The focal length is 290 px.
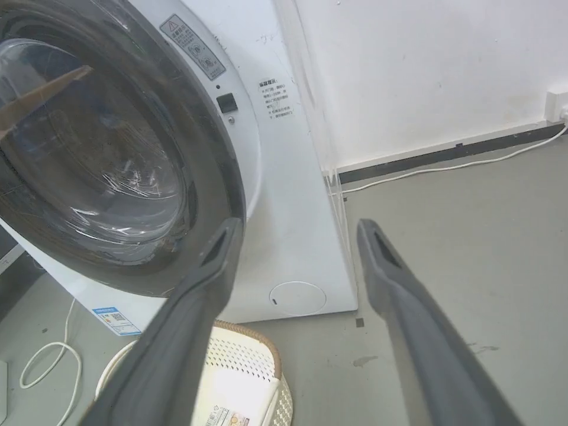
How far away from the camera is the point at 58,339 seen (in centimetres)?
87.0

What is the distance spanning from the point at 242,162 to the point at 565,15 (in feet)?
3.100

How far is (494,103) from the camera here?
0.833 metres

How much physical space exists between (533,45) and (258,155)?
2.855 feet

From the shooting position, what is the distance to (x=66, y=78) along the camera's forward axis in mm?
384

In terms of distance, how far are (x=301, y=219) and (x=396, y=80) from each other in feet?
2.022

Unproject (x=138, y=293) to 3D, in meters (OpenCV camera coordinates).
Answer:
(-0.265, 0.147, 0.530)

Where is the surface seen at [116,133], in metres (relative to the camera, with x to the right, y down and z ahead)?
(-0.251, -0.120, 0.435)

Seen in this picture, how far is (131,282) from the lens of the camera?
1.683ft

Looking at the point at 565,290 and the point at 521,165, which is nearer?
the point at 565,290

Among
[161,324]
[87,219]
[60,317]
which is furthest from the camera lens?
[60,317]

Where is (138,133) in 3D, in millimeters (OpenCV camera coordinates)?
(-214, -117, 427)

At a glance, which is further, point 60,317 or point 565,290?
point 60,317

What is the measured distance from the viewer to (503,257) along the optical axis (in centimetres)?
61.3

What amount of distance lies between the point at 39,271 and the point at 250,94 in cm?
141.6

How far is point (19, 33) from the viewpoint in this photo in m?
0.321

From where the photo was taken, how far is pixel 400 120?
0.895 meters

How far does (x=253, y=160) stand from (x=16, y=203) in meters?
0.403

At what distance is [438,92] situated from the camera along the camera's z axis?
2.737 feet

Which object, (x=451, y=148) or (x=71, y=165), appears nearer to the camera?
(x=71, y=165)

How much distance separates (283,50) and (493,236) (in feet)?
2.111

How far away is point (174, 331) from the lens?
0.067m

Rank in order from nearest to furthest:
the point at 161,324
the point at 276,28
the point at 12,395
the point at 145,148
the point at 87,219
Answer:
the point at 161,324 → the point at 276,28 → the point at 145,148 → the point at 87,219 → the point at 12,395
